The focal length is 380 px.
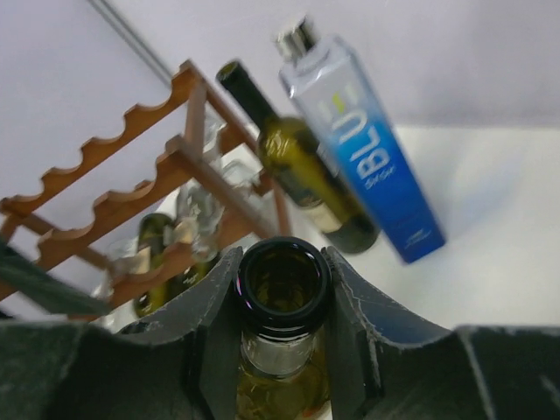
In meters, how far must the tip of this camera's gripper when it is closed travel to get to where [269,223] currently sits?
0.347

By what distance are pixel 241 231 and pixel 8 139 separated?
0.573m

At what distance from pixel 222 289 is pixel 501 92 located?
0.521 m

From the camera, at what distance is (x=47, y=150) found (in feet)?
2.584

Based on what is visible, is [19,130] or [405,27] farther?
[19,130]

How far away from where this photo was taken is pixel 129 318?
25.10 inches

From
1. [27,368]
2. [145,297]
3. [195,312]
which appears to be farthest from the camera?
[145,297]

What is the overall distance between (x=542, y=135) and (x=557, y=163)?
51 mm

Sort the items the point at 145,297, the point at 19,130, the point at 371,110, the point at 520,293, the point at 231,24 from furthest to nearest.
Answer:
1. the point at 19,130
2. the point at 231,24
3. the point at 145,297
4. the point at 520,293
5. the point at 371,110

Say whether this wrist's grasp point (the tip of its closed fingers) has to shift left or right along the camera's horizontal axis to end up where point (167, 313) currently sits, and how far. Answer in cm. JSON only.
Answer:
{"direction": "left", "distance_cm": 2.5}

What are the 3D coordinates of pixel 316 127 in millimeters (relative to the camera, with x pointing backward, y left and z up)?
(-317, -31, 69)

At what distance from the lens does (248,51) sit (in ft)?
2.304

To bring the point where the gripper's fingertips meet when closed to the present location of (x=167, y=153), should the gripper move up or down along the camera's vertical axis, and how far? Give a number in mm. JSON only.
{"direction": "up", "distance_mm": 74}

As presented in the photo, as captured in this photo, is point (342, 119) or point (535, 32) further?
point (535, 32)

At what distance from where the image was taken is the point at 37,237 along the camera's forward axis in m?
0.796

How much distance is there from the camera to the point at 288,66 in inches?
12.17

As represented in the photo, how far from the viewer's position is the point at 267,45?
665 mm

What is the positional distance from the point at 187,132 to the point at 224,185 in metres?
0.075

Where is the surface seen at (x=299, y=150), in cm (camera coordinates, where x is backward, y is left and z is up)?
(-39.7, -2.1, 6.2)

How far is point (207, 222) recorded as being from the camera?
487mm

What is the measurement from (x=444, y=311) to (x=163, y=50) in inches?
31.28

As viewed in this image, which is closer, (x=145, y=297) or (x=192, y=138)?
(x=192, y=138)

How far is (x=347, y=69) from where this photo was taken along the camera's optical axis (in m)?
0.288

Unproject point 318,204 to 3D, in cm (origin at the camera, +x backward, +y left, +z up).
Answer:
(-43.8, -4.5, 0.6)

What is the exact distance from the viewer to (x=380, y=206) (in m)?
0.386

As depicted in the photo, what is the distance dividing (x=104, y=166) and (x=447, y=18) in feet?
2.442

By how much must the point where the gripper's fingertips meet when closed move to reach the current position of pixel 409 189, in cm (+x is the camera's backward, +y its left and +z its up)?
(-22.8, -12.8, 3.8)
